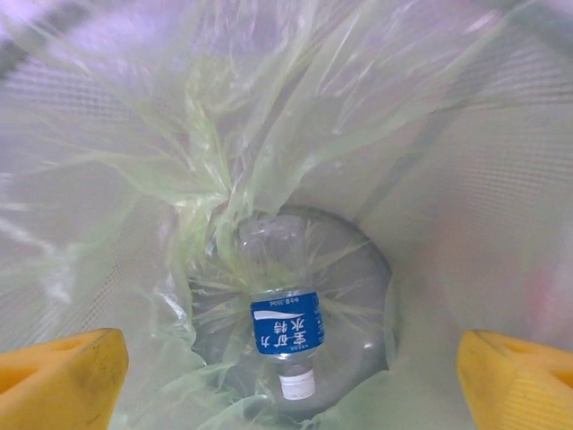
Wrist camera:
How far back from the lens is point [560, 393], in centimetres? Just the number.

6.0

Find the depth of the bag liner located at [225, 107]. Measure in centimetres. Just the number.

17.2

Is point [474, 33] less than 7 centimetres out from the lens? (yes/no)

No

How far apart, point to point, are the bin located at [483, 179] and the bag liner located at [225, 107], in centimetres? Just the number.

13.2

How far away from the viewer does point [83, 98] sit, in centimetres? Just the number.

12.7

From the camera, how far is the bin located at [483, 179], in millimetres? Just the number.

172

